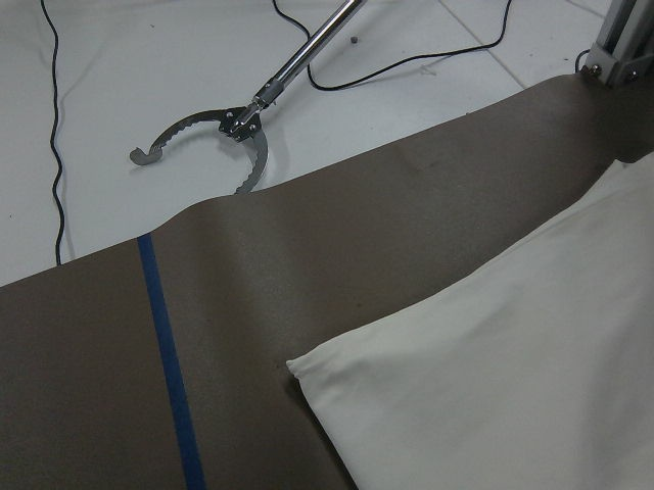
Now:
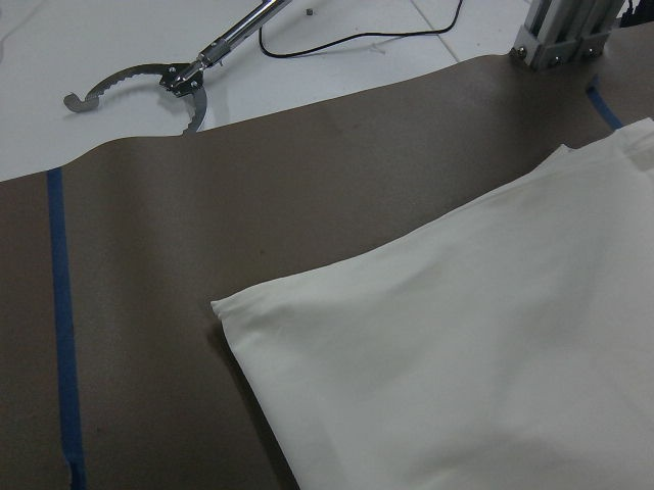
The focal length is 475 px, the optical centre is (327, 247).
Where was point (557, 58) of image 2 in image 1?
[634, 73]
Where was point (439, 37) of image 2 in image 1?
[489, 51]
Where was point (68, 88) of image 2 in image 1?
[132, 142]
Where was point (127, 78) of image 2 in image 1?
[186, 127]
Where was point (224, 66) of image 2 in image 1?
[277, 105]
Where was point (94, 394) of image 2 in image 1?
[217, 467]
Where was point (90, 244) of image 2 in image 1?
[189, 311]
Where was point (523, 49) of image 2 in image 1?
[597, 67]
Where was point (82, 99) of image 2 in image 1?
[146, 152]
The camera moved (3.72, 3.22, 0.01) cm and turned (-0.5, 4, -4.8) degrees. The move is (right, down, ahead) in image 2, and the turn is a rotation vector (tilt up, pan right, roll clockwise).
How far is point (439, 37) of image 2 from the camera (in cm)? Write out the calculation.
Match in image 1: (489, 51)
Lens distortion: small
With the camera's turn undone = (489, 51) rotated by (0.5, -4, 4.8) degrees = (469, 63)
Parallax in x = 469 - 439 = 30 px
Pixels from centre = 469 - 327 = 142 px
Depth = (focal length * move right - pixels from centre * move ahead) / parallax = (475 * 3.72 - 142 * 0.01) / 30 = (1767 - 1.42) / 30 = 1765.58 / 30 = 58.9 cm
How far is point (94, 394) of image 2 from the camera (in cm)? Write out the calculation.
Match in image 1: (217, 467)
Lens distortion: small
With the camera's turn undone = (217, 467) rotated by (0.5, -4, 4.8) degrees = (164, 455)
Parallax in x = 164 - 94 = 70 px
Pixels from centre = 164 - 327 = -163 px
Depth = (focal length * move right - pixels from centre * move ahead) / parallax = (475 * 3.72 - (-163) * 0.01) / 70 = (1767 - (-1.63)) / 70 = 1768.63 / 70 = 25.3 cm
